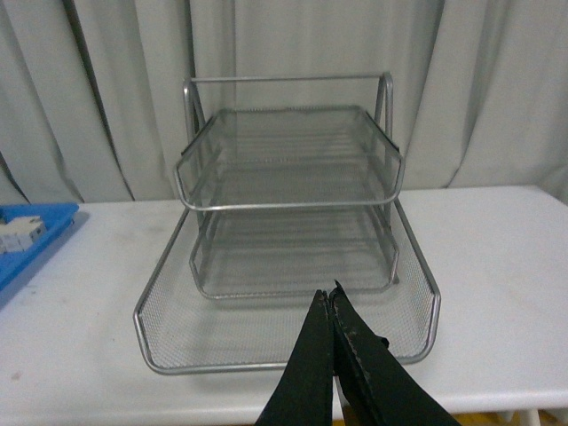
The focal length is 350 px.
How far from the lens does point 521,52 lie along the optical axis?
0.579m

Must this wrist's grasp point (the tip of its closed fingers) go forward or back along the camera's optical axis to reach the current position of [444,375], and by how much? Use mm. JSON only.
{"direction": "forward", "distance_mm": 275}

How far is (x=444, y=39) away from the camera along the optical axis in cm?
59.9

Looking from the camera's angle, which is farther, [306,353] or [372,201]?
[372,201]

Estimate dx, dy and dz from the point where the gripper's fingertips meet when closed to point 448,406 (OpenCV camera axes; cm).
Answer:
(15.7, 16.7, 25.2)

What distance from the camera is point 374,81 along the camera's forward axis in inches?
25.08

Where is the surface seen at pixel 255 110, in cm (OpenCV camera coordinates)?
(-5.4, -20.0, 65.9)

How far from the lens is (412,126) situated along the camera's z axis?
26.94 inches

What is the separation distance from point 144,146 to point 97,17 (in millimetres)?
226

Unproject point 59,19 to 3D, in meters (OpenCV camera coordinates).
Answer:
(-0.363, -0.320, 0.565)

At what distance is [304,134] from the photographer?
2.269 ft

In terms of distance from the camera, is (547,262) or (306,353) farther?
(547,262)

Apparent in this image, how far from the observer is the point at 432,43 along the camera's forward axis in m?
0.608

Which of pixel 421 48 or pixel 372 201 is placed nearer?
pixel 372 201

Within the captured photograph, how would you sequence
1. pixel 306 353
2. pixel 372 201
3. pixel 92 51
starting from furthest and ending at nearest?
pixel 92 51
pixel 372 201
pixel 306 353

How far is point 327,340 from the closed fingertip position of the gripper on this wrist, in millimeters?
24

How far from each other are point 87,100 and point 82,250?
273 millimetres

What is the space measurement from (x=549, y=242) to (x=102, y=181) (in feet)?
2.746

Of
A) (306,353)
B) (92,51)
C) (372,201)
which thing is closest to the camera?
(306,353)

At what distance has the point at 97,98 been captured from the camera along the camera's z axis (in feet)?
2.149

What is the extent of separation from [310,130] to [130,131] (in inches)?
13.61

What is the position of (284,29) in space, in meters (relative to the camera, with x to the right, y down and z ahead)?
(0.000, -0.315, 0.589)

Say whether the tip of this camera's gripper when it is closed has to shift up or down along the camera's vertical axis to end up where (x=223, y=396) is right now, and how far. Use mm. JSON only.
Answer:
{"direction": "down", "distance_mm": 162}

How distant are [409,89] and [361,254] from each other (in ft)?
1.053

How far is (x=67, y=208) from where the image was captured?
700mm

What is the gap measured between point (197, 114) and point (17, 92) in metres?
0.323

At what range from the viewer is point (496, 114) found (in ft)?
2.097
